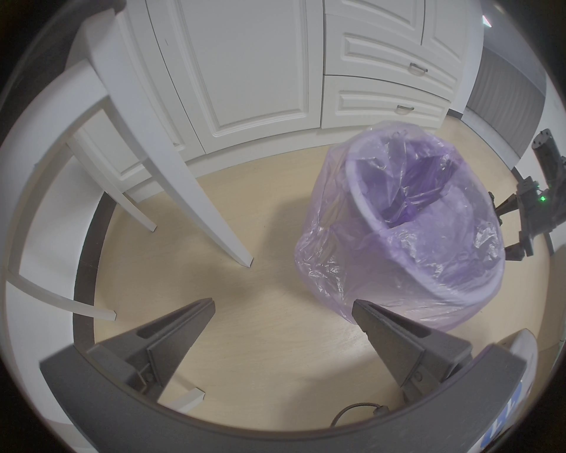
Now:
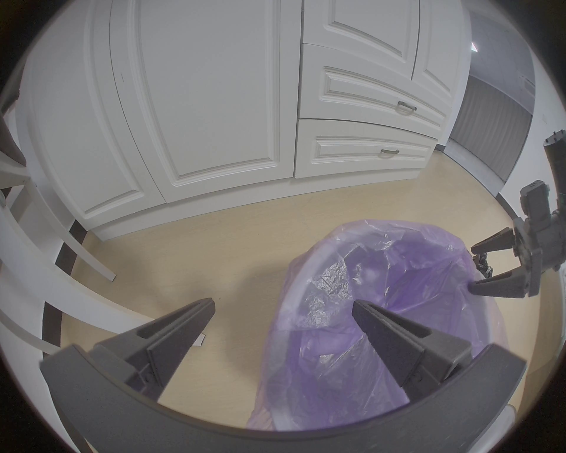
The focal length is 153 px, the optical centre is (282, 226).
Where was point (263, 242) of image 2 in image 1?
[297, 182]
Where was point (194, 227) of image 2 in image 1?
[231, 175]
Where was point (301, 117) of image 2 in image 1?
[326, 73]
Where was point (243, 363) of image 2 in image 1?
[289, 278]
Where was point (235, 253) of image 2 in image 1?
[274, 191]
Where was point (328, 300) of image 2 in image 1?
[374, 161]
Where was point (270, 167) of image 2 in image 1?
[300, 117]
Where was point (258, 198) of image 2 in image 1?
[288, 147]
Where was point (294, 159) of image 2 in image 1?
[320, 111]
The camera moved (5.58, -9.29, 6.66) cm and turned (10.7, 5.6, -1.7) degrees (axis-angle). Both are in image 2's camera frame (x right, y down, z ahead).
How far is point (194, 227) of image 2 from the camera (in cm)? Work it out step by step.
In image 1: (231, 175)
Lens distortion: too large to triangulate
Estimated depth ≈ 44.5 cm
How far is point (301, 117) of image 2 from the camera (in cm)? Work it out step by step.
In image 1: (326, 73)
Lens distortion: too large to triangulate
Estimated depth ≈ 33.2 cm
